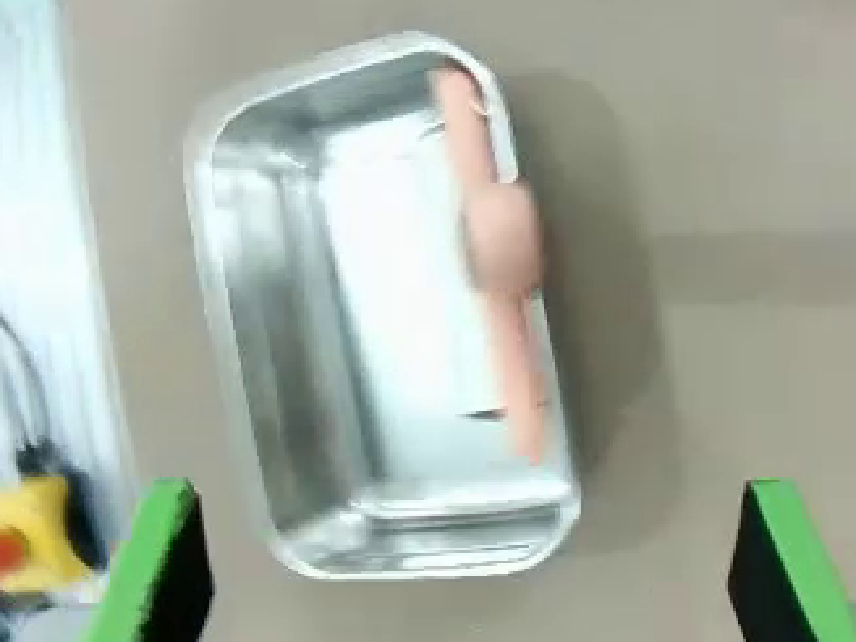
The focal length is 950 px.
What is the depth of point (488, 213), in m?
0.30
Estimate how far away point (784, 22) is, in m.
0.33
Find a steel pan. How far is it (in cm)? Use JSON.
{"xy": [386, 310], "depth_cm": 39.0}
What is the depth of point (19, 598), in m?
0.67
